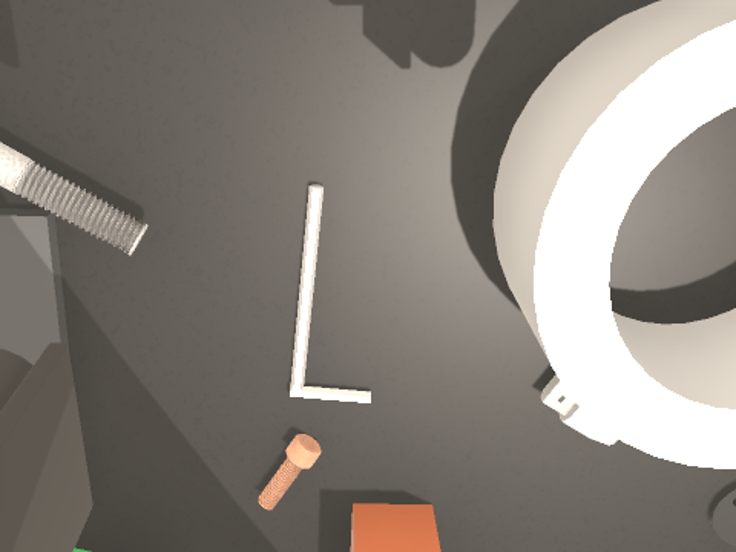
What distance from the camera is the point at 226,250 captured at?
0.222m

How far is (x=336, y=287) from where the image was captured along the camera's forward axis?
0.228 m

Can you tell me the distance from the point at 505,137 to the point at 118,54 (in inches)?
4.04

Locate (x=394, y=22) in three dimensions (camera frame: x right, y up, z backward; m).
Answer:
(0.007, 0.064, -0.201)

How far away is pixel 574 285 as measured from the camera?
0.583 feet

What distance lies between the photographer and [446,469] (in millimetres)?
253

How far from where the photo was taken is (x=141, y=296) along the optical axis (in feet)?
0.742

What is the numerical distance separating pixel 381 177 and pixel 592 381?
7.7 centimetres

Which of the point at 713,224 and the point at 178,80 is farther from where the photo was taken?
the point at 713,224

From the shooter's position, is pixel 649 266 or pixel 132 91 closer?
pixel 132 91

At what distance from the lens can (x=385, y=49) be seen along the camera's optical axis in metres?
0.204

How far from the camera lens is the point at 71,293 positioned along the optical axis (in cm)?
22.5

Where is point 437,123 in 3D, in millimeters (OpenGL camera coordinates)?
(18, 40, -211)

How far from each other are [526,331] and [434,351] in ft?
0.091

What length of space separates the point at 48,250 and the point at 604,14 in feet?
0.520

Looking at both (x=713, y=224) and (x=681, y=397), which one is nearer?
(x=681, y=397)

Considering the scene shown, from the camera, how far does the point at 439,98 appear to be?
0.209 m
